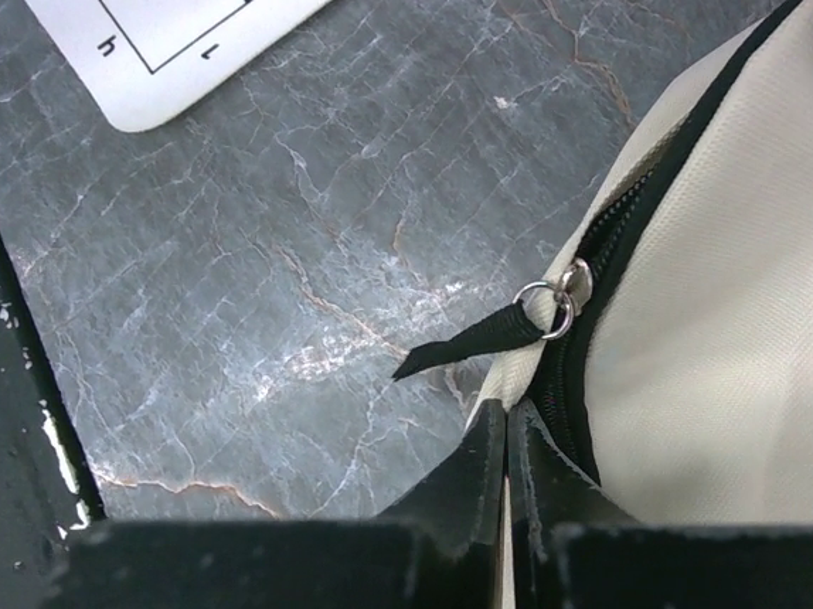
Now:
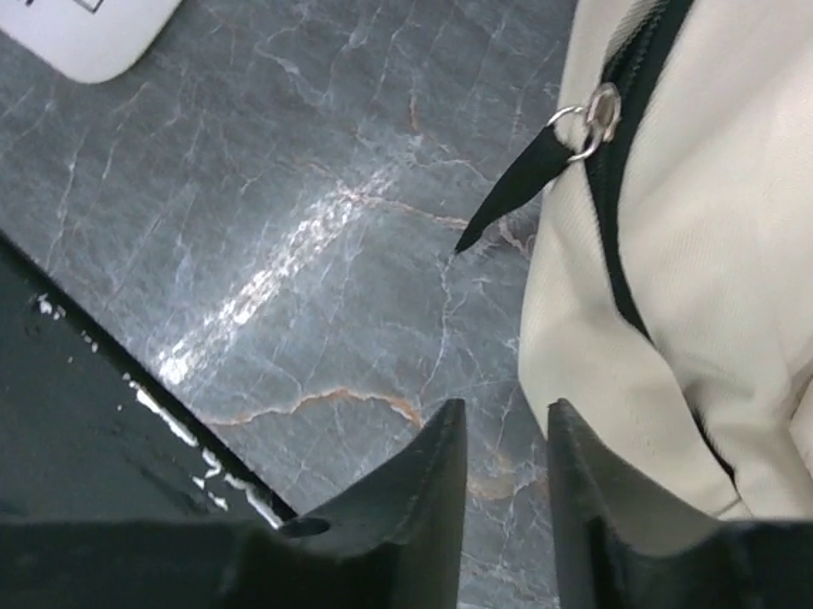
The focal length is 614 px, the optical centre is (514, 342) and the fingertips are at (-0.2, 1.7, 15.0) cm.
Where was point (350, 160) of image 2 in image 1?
[322, 262]
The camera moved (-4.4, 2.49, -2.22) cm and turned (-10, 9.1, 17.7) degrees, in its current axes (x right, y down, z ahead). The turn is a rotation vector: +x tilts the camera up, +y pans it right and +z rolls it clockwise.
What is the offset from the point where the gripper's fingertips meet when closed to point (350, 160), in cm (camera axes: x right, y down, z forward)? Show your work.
Same point in image 1: (322, 262)
Lens distortion: small
Without the rotation = (322, 262) rotated by (10, -9.1, -17.7) degrees = (167, 227)
Parallax in x = 167 - 350 = -183 px
Pixels from centre = 167 - 514 = -347 px
Depth = (focal length × move right - pixels from centre × move ahead) / parallax = (614 × (-4.4) - (-347) × (-2.22)) / (-183) = (-2701.6 - 770.34) / (-183) = -3471.94 / (-183) = 19.0 cm
Right of the camera = (x - centre x) × depth / focal length = (350 - 514) × 19.0 / 614 = -5.1 cm
Down from the camera = (y - centre y) × depth / focal length = (160 - 342) × 19.0 / 614 = -5.6 cm
Offset = (right, down, depth) - fingertips = (-5.1, -5.6, 19.0) - (-0.2, 1.7, 15.0) = (-4.9, -7.3, 4.0) cm
Between the fingers? no
